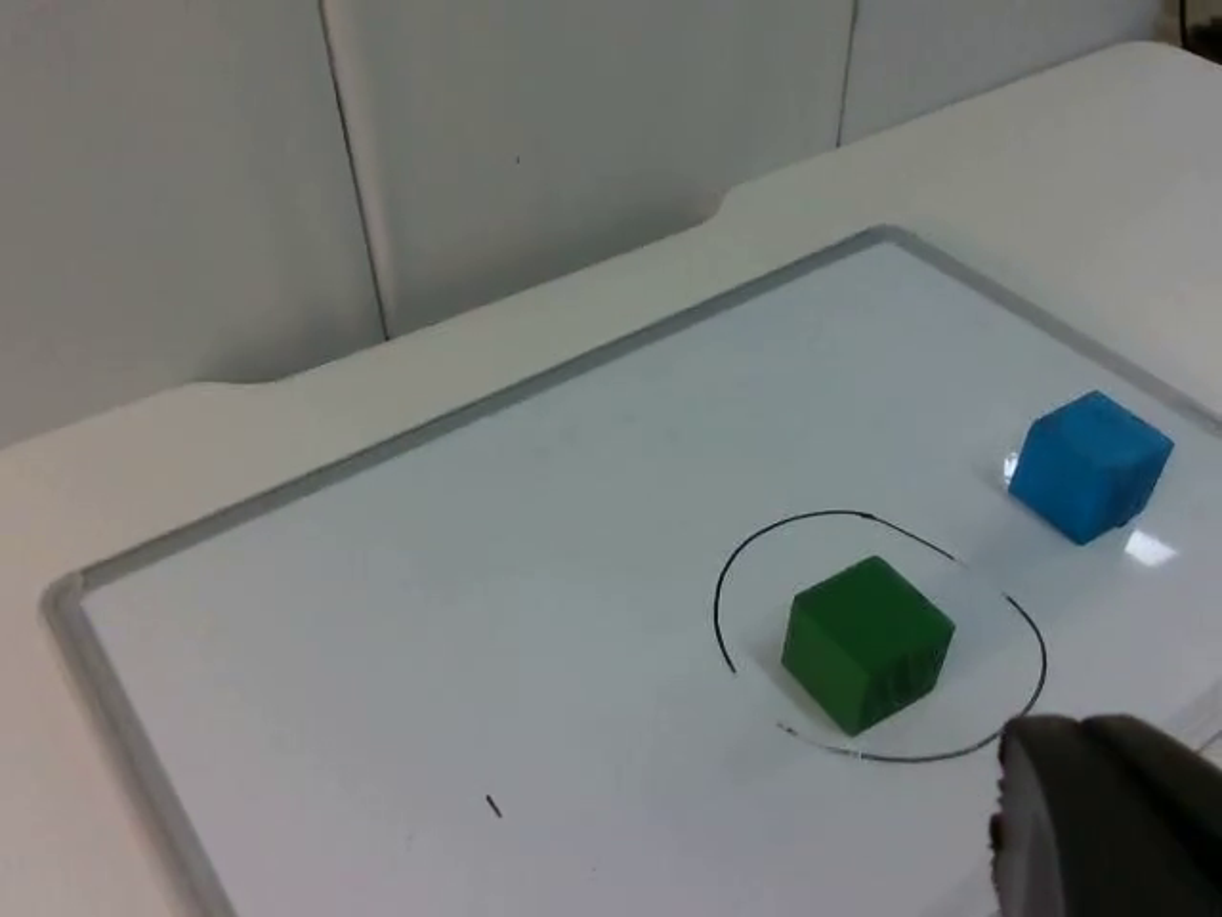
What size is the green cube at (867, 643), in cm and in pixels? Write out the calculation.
Physical size ≈ 6.9 cm
Opposite edges: (815, 587), (917, 698)
Size in pixels = √((917 − 815)² + (698 − 587)²) = 151 px
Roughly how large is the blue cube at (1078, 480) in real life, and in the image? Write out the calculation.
Physical size ≈ 6.8 cm
Opposite edges: (1050, 524), (1125, 408)
Size in pixels = √((1125 − 1050)² + (524 − 408)²) = 138 px
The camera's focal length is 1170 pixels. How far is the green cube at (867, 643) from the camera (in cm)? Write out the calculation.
Distance from the camera = focal length × physical size / size in pixels = 1170 × 6.9 / 151 = 53.5 cm
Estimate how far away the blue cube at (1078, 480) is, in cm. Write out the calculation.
Distance from the camera = focal length × physical size / size in pixels = 1170 × 6.8 / 138 = 57.7 cm
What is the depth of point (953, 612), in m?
0.566
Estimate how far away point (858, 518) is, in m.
0.614
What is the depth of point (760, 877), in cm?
46.7
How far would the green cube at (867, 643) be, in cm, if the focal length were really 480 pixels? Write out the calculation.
Distance from the camera = focal length × physical size / size in pixels = 480 × 6.9 / 151 = 21.9 cm
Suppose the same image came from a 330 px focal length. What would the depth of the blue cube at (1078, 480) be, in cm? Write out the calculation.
Distance from the camera = focal length × physical size / size in pixels = 330 × 6.8 / 138 = 16.3 cm
